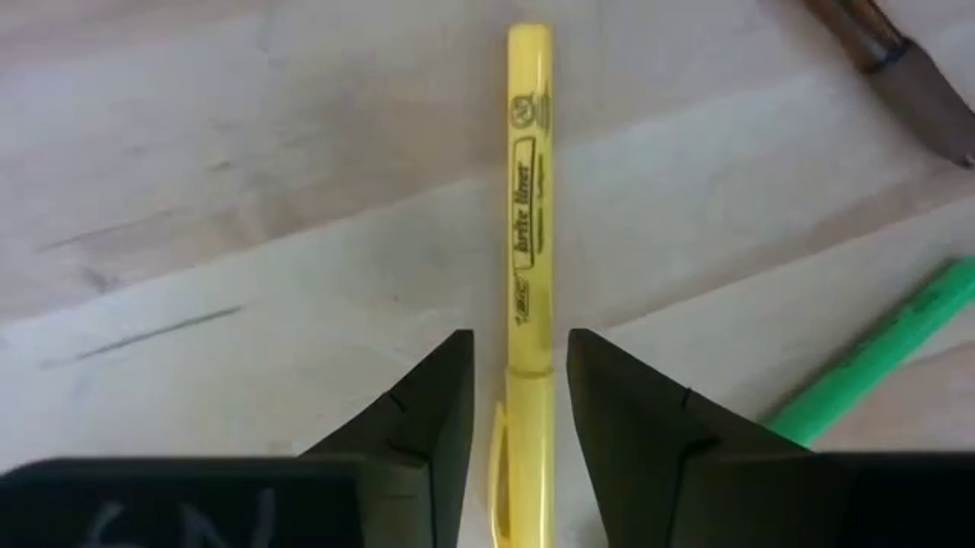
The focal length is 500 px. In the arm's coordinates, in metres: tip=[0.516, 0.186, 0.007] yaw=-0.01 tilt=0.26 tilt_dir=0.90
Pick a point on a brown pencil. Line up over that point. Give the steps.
Brown pencil: pixel (893, 61)
Going straight down, the gripper lands at: (532, 355)
Gap right in the image ≈ 0.090 m
Gap up in the image ≈ 0.068 m
Image right, in the arm's axes = (cos(yaw), sin(yaw)) = (cos(-0.01), sin(-0.01)) = (1.000, -0.010)
Image up, in the arm's axes = (-sin(yaw), cos(yaw)) = (0.010, 1.000)
Move = gap right × image right + gap up × image up = 0.090 × (1.000, -0.010) + 0.068 × (0.010, 1.000) = (0.091, 0.067) m
Target = tip + move = (0.516, 0.186) + (0.091, 0.067) = (0.607, 0.253) m
Length of the move = √(0.091² + 0.067²) = 0.113 m
Lined up before the move (within 0.02 m)? 0.113 ≥ 0.02, so no
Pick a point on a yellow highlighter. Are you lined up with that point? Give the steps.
Yellow highlighter: pixel (524, 229)
Going straight down, the gripper lands at: (532, 355)
Gap right in the image ≈ -0.002 m
Gap up in the image ≈ 0.028 m
Image right, in the arm's axes = (cos(yaw), sin(yaw)) = (cos(-0.01), sin(-0.01)) = (1.000, -0.010)
Image up, in the arm's axes = (-sin(yaw), cos(yaw)) = (0.010, 1.000)
Move = gap right × image right + gap up × image up = -0.002 × (1.000, -0.010) + 0.028 × (0.010, 1.000) = (-0.002, 0.028) m
Target = tip + move = (0.516, 0.186) + (-0.002, 0.028) = (0.514, 0.214) m
Length of the move = √((-0.002)² + 0.028²) = 0.028 m
Lined up (within 0.02 m)? 0.028 ≥ 0.02, so no
